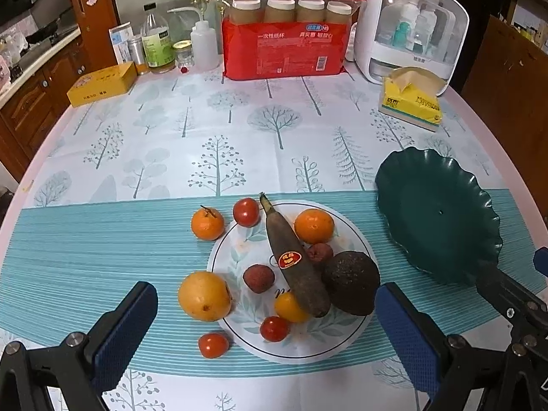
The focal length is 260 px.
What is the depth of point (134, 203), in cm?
34.3
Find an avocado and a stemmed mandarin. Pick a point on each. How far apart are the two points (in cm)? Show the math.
Avocado: pixel (352, 282), depth ≈ 23.1 cm
Stemmed mandarin: pixel (208, 223), depth ≈ 29.2 cm
Offset in the image plane ≈ 15.6 cm
Depth offset = 29.2 - 23.1 = 6.1 cm
Straight-line distance = √(offset in the image plane² + depth offset²) = √(15.6² + 6.1²) = 16.8 cm
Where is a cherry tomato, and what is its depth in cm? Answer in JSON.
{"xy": [274, 328], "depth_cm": 23.6}
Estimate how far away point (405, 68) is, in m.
0.393
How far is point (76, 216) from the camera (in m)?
0.330
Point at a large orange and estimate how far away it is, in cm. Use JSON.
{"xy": [204, 295], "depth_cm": 22.9}
